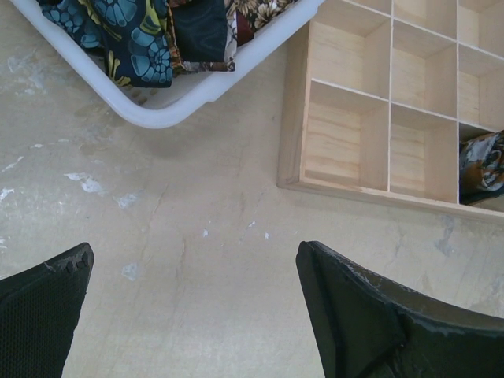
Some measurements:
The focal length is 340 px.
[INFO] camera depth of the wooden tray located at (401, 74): 464 mm.
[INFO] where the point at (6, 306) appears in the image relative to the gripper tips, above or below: Below.
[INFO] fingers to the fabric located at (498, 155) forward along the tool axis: 227 mm.
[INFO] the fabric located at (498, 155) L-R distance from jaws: 349 mm right.
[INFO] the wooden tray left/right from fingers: 259 mm right.
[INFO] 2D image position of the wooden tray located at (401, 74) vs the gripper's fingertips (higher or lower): Higher.
